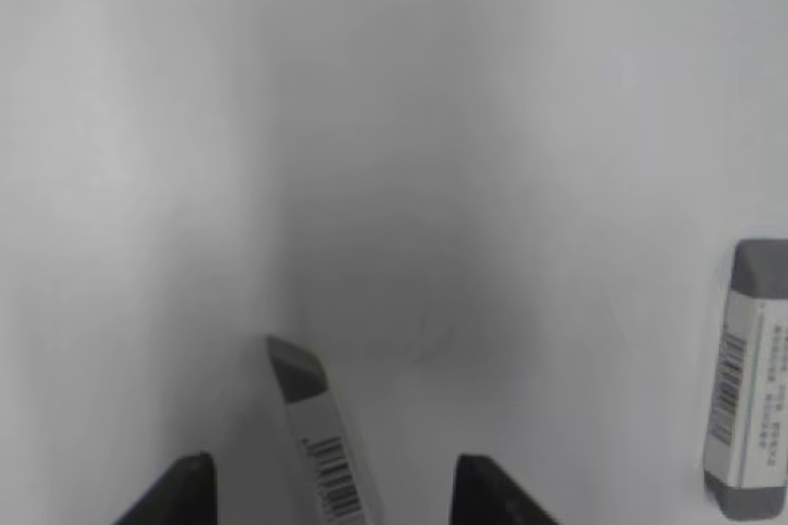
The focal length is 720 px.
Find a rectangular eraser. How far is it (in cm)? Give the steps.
Position in the image: (747, 443)
Opposite edges: (745, 241), (745, 519)
Apparent size = 519 - 241 = 278 px
Physical size: about 6.6 cm
Depth = focal length * physical size / apparent size = 720 * 6.6 / 278 = 17.1 cm
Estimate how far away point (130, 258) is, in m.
0.153
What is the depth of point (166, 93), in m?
0.146
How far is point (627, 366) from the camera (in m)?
0.171
